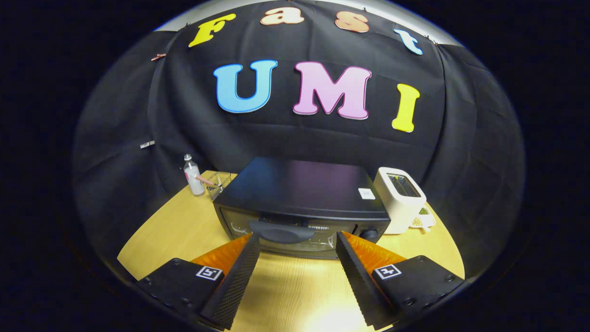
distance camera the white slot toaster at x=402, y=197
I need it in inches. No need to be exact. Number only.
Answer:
13
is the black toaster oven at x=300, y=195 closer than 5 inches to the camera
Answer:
No
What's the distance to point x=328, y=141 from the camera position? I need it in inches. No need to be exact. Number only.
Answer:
30
